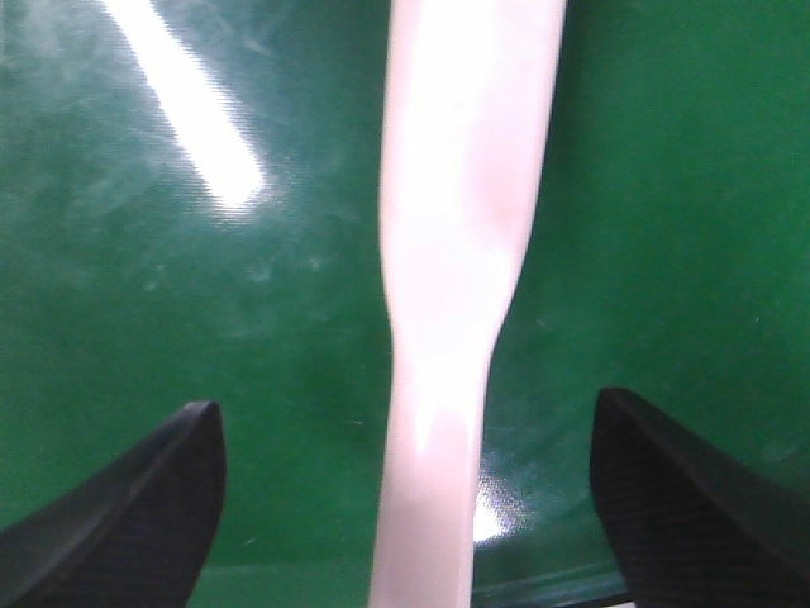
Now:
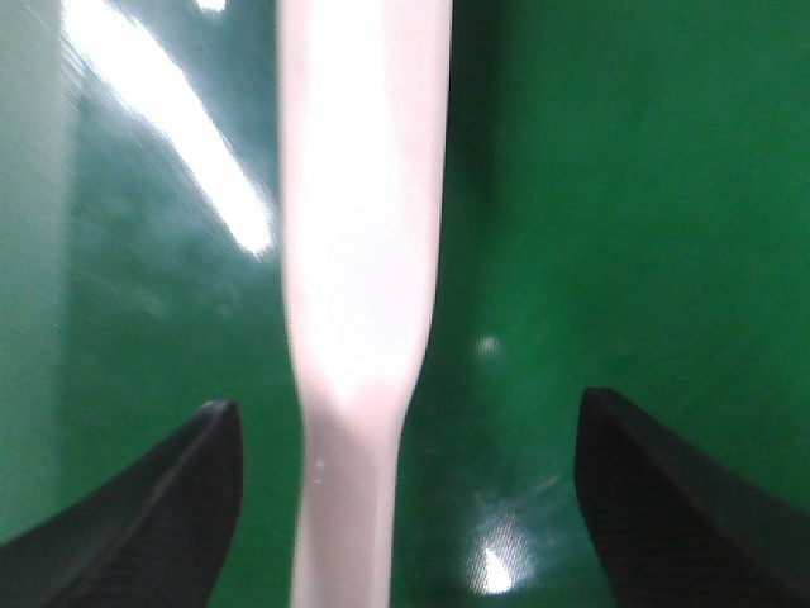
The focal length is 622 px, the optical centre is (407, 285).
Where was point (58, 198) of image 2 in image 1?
out of view
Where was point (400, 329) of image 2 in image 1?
moved
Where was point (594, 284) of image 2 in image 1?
hidden
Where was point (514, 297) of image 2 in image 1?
hidden
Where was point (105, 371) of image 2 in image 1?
[30, 340]
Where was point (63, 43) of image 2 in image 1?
out of view
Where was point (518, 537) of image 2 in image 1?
hidden
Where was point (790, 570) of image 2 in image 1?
on the gripper
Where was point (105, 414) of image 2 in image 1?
[32, 382]
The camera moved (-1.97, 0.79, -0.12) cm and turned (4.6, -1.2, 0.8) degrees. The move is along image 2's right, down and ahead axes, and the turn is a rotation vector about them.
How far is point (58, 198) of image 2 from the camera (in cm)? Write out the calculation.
Match in image 1: out of view, so can't triangulate
Estimated depth ≈ 20.8 cm
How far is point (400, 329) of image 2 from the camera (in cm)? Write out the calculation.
Match in image 1: it moved, so can't triangulate
Estimated depth ≈ 15.4 cm
